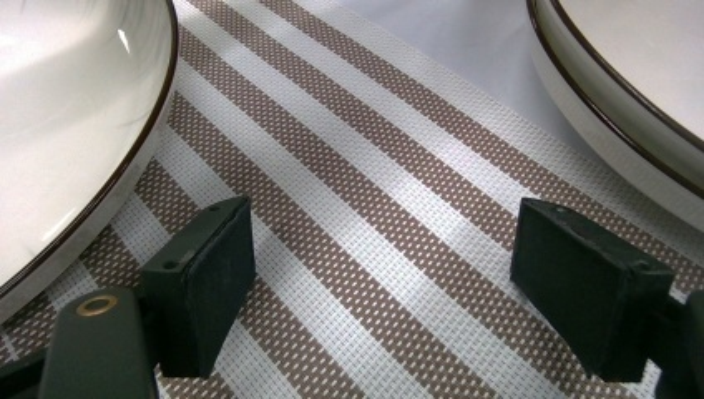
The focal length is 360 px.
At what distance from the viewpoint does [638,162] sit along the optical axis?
0.087 metres

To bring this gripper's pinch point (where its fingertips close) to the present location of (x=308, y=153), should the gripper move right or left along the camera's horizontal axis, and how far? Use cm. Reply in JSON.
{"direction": "left", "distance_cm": 2.5}

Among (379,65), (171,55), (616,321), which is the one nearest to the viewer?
(616,321)

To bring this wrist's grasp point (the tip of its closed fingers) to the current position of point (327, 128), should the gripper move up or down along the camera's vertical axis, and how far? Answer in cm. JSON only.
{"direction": "up", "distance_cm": 3.2}

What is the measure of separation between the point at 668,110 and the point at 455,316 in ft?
0.346

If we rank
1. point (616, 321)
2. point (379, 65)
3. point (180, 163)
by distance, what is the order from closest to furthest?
point (616, 321)
point (180, 163)
point (379, 65)

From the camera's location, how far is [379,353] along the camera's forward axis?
92mm

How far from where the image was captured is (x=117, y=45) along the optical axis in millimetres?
134

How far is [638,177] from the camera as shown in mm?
91

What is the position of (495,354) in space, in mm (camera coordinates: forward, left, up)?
(92, -37, -40)

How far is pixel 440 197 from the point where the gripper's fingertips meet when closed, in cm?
2.0

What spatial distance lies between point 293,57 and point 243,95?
0.027 m

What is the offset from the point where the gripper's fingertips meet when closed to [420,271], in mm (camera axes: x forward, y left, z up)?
(-11, -10, -13)

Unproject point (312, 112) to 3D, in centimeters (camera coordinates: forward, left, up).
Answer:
(13.2, 1.4, 3.2)

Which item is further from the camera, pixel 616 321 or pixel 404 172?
pixel 404 172

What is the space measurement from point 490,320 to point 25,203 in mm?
138

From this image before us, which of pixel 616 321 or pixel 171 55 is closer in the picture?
pixel 616 321

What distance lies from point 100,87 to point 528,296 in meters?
0.154

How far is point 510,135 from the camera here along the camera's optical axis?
0.415 ft

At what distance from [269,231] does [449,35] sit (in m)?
0.113

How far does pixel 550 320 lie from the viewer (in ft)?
0.254

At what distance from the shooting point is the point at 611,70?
0.278 feet

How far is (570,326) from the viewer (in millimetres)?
71

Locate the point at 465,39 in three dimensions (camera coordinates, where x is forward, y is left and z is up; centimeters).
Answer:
(15.2, -4.8, 6.8)

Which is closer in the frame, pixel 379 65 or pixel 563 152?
pixel 563 152

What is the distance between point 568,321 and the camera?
0.072 m

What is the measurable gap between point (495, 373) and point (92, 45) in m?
0.175
